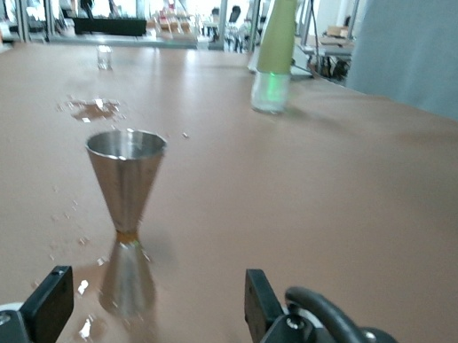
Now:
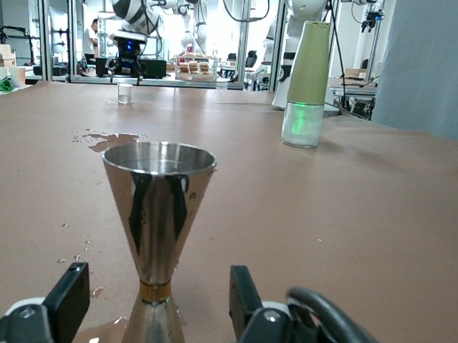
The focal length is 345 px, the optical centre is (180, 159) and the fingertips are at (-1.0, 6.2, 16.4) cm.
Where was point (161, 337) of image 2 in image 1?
[132, 268]
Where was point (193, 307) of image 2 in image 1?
[159, 250]
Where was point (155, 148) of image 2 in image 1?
[124, 134]
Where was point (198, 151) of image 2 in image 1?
[155, 137]
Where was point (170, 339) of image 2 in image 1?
[139, 271]
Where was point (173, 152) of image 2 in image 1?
[138, 137]
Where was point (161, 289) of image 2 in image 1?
[131, 236]
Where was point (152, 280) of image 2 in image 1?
[125, 230]
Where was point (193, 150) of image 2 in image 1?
[152, 136]
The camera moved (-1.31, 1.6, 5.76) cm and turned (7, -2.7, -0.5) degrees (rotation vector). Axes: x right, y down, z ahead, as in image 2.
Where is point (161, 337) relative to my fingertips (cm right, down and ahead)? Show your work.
Match in image 1: (132, 268)
Lens distortion: small
Without the rotation = (132, 268) rotated by (-7, 2.7, 0.5) degrees = (145, 315)
Shift in y = 315 − 337 = -22 px
Pixels from centre = 315 − 159 = 156 px
Depth = (focal length × move down − pixels from centre × move ahead) / shift = (345 × 1.6 − 156 × 5.76) / (-22) = (552 − 898.56) / (-22) = -346.56 / (-22) = 15.8 cm
Right of the camera = (x − centre x) × depth / focal length = (161 − 180) × 15.8 / 345 = -0.9 cm
Down from the camera = (y − centre y) × depth / focal length = (337 − 159) × 15.8 / 345 = 8.2 cm
Offset = (right, down, depth) − fingertips = (-0.9, 8.2, 15.8) − (-1.0, 6.2, 16.4) = (0.1, 2.0, -0.6) cm
Is that point where the fingertips would close? no
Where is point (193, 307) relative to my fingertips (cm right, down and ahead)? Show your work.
Match in image 1: (159, 250)
Lens distortion: small
Without the rotation = (159, 250) rotated by (-7, 2.7, 0.5) degrees = (174, 296)
Shift in x = 174 − 193 = -19 px
Pixels from centre = 174 − 180 = -6 px
Depth = (focal length × move right − pixels from centre × move ahead) / shift = (345 × (-1.31) − (-6) × 5.76) / (-19) = (-451.95 − (-34.56)) / (-19) = -417.39 / (-19) = 22.0 cm
Right of the camera = (x − centre x) × depth / focal length = (193 − 180) × 22.0 / 345 = 0.8 cm
Down from the camera = (y − centre y) × depth / focal length = (307 − 159) × 22.0 / 345 = 9.4 cm
Offset = (right, down, depth) − fingertips = (0.8, 9.4, 22.0) − (-1.0, 6.2, 16.4) = (1.8, 3.2, 5.6) cm
Is that point where the fingertips would close? no
